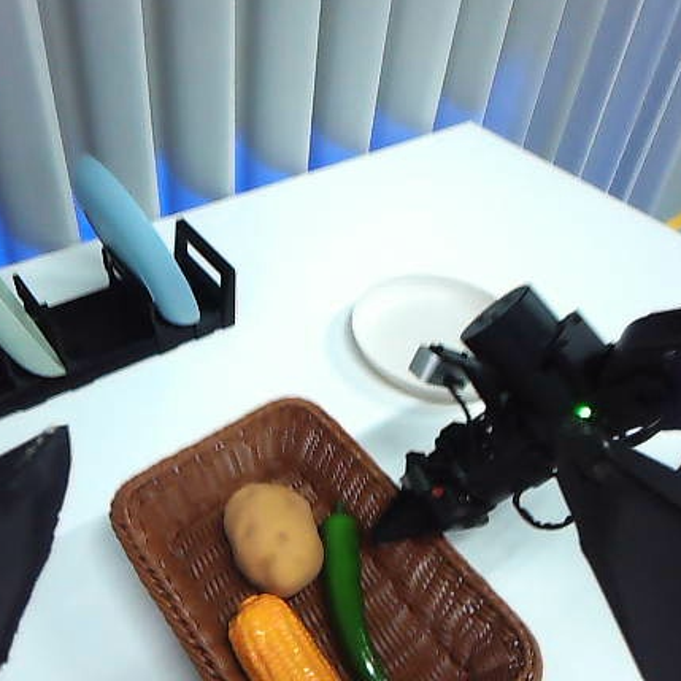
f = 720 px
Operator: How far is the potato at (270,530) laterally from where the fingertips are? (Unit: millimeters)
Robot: 35 mm left
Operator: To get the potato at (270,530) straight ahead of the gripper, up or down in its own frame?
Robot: down
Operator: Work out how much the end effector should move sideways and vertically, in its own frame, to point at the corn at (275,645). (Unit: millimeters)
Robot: 28 mm left, 316 mm down
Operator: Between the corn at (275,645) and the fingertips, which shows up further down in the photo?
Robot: the corn at (275,645)
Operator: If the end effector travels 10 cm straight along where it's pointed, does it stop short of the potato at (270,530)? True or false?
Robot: true
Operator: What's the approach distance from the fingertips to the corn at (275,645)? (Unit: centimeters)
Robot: about 26.0 cm
